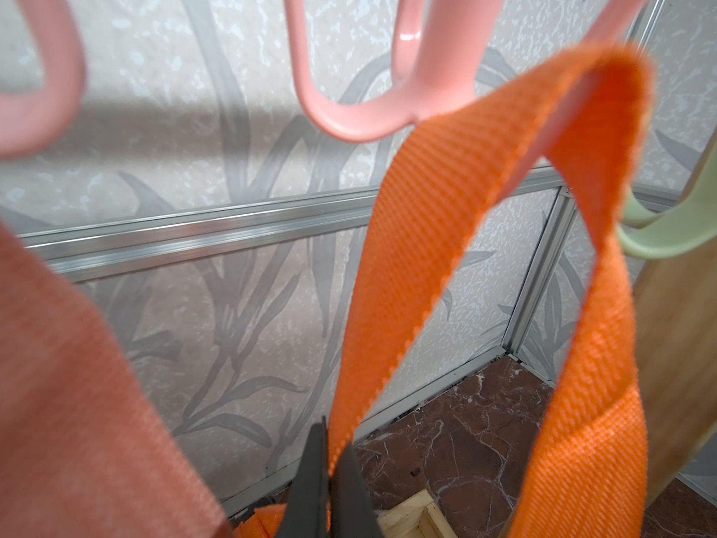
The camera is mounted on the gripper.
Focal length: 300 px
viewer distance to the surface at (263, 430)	41.9 cm
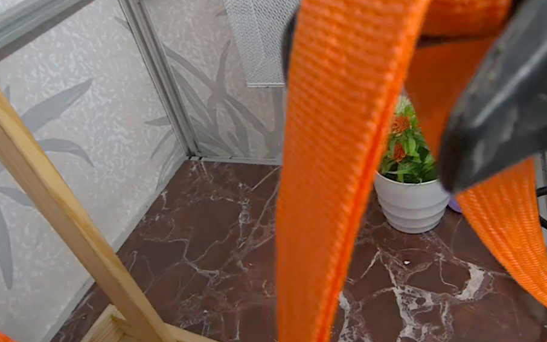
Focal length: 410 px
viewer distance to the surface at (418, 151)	54.1 cm
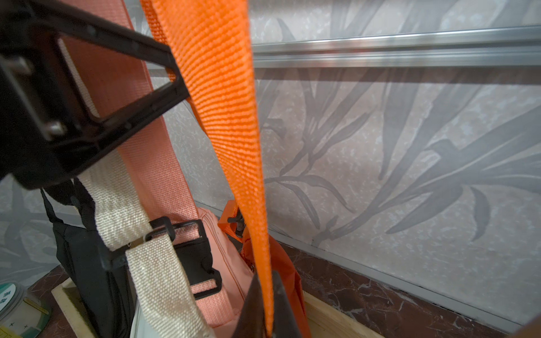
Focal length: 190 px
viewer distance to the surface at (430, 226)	32.6 cm
